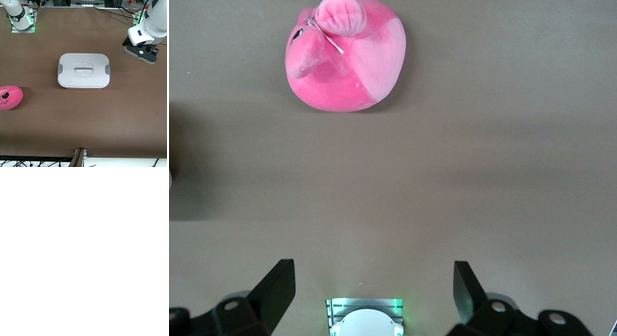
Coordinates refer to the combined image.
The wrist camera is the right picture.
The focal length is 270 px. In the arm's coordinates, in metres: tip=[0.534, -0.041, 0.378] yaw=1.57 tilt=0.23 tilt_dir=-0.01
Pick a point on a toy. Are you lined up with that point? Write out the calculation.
Toy: at (345, 55)
Going straight down, the gripper lands at: (387, 132)
Offset right in the picture ≈ -0.045 m
Offset up in the picture ≈ 0.130 m
Picture right, in the arm's axes = (cos(yaw), sin(yaw)) = (cos(1.57), sin(1.57)) = (0.001, 1.000)
Picture up, in the arm's axes = (-sin(yaw), cos(yaw)) = (-1.000, 0.001)
Move = offset right × picture right + offset up × picture up = -0.045 × (0.001, 1.000) + 0.130 × (-1.000, 0.001) = (-0.130, -0.045) m
Goal = tip + move = (0.534, -0.041) + (-0.130, -0.045) = (0.404, -0.086) m
Length of the move = √((-0.130)² + (-0.045)²) = 0.138 m
Lined up (within 0.02 m)? 0.138 ≥ 0.02, so no
